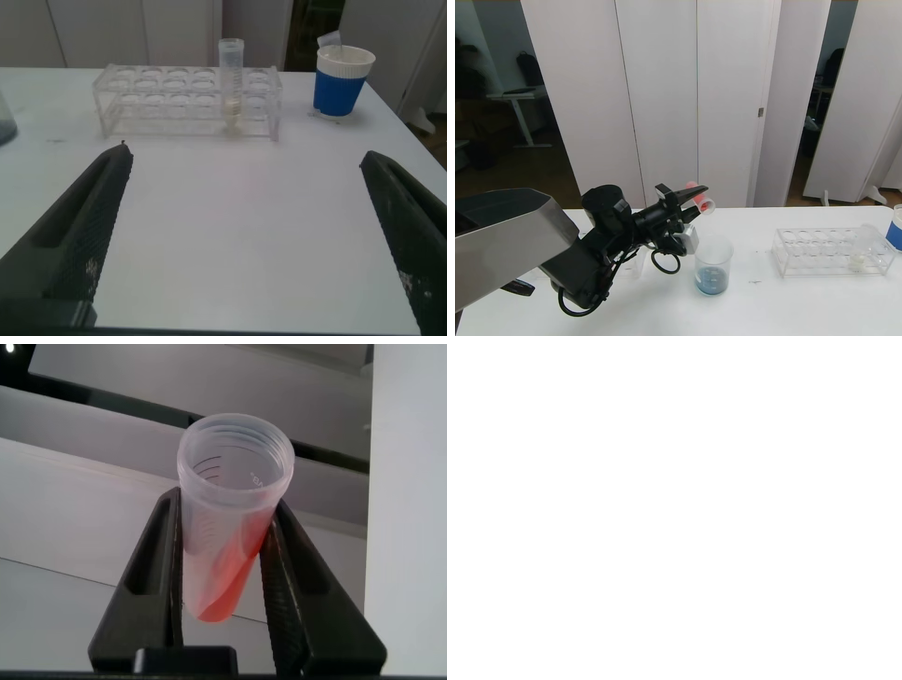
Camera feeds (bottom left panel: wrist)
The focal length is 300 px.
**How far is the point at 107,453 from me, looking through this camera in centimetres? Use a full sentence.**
In camera coordinates, the point at 107,453 has a depth of 107.0 centimeters.

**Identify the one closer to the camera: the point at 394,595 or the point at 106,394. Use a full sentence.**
Of the point at 394,595 and the point at 106,394, the shallower in depth is the point at 394,595.

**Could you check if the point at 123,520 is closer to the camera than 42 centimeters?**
No.

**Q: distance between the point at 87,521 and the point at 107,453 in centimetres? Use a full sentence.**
The segment joining the point at 87,521 and the point at 107,453 has a length of 29.9 centimeters.

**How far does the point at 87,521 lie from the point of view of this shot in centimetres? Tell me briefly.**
The point at 87,521 is at a depth of 90.0 centimeters.

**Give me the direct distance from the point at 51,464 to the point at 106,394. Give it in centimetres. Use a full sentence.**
A straight line from the point at 51,464 to the point at 106,394 would be 80.1 centimeters long.

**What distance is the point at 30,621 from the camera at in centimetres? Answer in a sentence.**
The distance between the camera and the point at 30,621 comes out to 93.9 centimeters.

